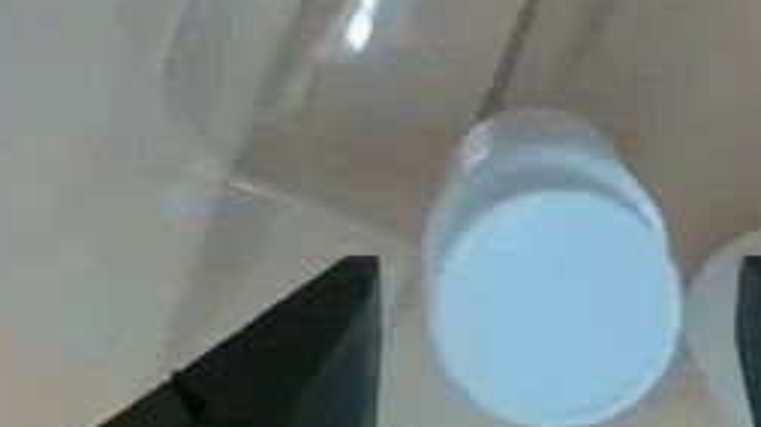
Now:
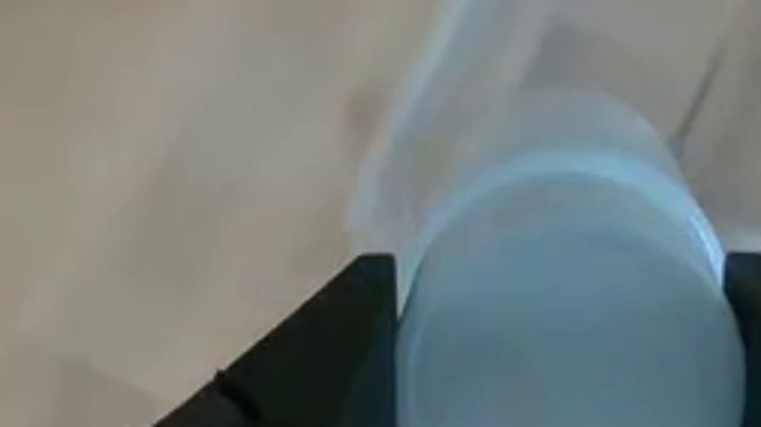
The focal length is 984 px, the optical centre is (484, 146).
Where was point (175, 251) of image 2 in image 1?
out of view
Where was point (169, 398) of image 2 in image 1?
out of view
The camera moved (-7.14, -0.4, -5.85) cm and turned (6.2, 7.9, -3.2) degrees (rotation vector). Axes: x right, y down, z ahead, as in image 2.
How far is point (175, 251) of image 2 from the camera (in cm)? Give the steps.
Match in image 1: out of view, so can't triangulate
Estimated depth ≈ 25.0 cm
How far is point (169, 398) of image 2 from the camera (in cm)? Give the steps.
Match in image 1: out of view, so can't triangulate
Estimated depth ≈ 25.1 cm
